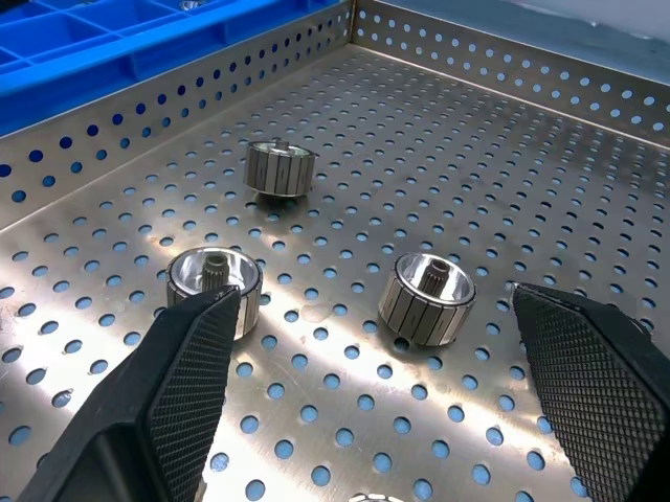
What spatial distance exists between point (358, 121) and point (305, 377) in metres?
0.229

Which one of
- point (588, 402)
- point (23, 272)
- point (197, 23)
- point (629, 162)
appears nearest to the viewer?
point (588, 402)

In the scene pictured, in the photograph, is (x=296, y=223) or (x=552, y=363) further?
(x=296, y=223)

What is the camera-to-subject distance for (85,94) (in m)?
0.240

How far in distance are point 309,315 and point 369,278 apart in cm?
4.1

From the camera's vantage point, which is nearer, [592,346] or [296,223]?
[592,346]

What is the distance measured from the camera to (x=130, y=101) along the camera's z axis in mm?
254

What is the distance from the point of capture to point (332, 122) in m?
0.335

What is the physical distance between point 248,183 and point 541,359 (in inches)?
7.71

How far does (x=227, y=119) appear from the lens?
323 mm

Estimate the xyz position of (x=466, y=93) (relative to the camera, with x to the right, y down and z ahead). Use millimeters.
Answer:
(132, -153, 398)

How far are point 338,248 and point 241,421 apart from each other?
0.360 ft

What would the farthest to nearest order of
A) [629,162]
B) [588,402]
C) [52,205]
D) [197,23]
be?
[629,162]
[197,23]
[52,205]
[588,402]

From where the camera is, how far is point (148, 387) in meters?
0.061

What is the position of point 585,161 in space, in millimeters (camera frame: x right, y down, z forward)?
(205, -72, 330)

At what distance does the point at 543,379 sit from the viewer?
0.090 meters

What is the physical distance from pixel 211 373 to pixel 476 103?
383mm

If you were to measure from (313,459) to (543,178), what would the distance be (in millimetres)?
259

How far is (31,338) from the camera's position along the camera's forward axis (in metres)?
0.182

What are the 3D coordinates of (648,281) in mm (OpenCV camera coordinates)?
(189, 18, 243)

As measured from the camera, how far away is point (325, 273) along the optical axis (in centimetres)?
22.8

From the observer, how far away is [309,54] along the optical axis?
1.324ft
